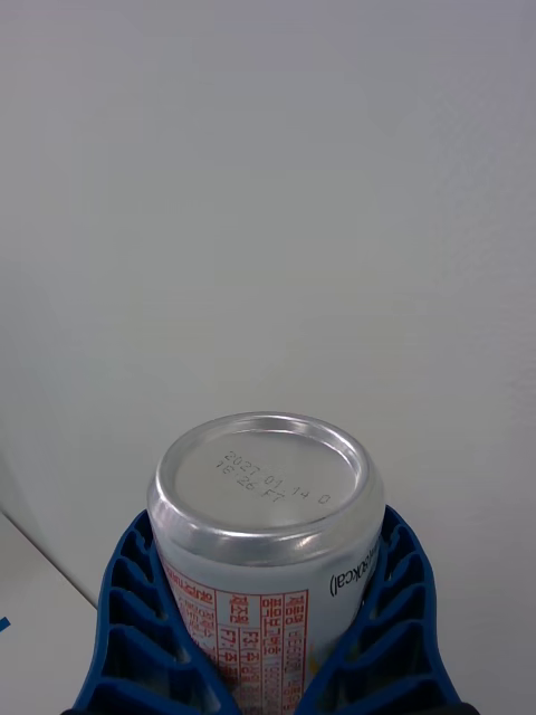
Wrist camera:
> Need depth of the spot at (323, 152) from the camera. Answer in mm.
188 mm from the camera.
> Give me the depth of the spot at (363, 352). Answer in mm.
I'd estimate 207 mm.
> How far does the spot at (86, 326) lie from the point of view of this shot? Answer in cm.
36 cm or so.
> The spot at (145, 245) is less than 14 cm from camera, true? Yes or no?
No.
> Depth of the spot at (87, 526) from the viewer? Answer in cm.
50 cm.
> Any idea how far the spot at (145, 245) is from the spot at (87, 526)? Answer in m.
They're about 0.37 m apart.
